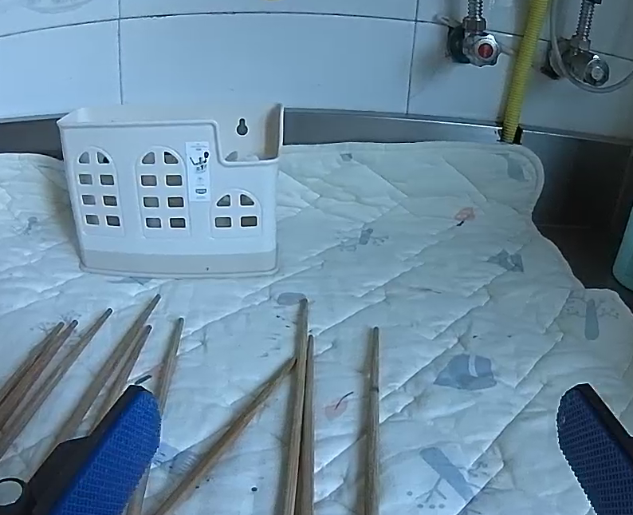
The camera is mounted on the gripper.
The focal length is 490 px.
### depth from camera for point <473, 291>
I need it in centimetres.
42.3 centimeters

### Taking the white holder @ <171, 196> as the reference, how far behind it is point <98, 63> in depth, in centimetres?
10.4 centimeters

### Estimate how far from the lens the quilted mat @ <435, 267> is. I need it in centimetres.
46.0 centimeters

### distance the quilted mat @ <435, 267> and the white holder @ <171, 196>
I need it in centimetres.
25.1 centimeters

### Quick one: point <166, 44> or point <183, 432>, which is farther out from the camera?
point <166, 44>

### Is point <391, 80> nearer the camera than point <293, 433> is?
no

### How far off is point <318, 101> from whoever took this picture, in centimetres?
53.1 centimeters

